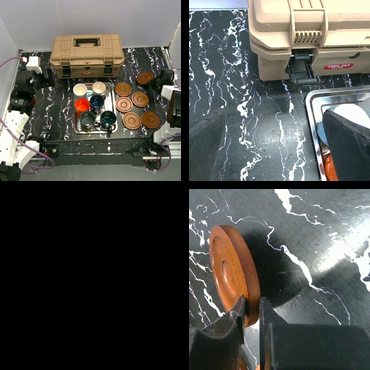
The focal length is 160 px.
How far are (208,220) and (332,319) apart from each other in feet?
0.647

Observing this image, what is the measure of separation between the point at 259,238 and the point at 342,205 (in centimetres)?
8.6

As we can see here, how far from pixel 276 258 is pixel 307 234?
0.133 ft

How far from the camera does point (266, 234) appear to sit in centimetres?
17.6

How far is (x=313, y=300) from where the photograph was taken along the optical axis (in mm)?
164

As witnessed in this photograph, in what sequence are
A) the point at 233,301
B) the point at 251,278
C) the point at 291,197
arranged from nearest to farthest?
the point at 251,278 → the point at 291,197 → the point at 233,301

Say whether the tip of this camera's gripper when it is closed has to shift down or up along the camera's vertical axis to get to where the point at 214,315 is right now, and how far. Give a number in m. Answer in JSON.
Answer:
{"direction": "down", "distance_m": 0.036}

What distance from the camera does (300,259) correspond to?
0.163 meters

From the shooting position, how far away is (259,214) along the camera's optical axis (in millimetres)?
176

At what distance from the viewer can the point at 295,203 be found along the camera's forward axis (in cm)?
15.6

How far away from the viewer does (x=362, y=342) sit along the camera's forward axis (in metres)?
0.034

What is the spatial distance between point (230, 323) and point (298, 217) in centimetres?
11.8

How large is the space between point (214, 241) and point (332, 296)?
0.442 feet

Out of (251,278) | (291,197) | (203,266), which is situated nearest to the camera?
(251,278)

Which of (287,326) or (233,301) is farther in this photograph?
(233,301)

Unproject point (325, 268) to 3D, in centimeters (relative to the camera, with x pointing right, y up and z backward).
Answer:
(4.1, 1.0, -15.3)

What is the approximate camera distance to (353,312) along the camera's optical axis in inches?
5.85

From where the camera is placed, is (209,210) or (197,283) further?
(197,283)

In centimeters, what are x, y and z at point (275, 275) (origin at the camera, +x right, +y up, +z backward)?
(-0.5, 0.5, -17.9)

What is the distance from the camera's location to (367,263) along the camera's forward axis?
0.452ft

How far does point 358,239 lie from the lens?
138 mm

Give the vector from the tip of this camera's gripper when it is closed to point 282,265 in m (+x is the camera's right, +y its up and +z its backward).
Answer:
(0.027, 0.034, -0.026)

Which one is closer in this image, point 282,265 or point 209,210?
point 282,265

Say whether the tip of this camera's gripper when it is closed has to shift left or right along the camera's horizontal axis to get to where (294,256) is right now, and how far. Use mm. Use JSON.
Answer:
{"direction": "right", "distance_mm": 38}

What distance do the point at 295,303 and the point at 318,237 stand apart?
0.069m

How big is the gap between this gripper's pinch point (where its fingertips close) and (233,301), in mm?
50

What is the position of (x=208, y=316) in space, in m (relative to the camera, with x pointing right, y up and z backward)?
(-0.114, -0.060, -0.251)
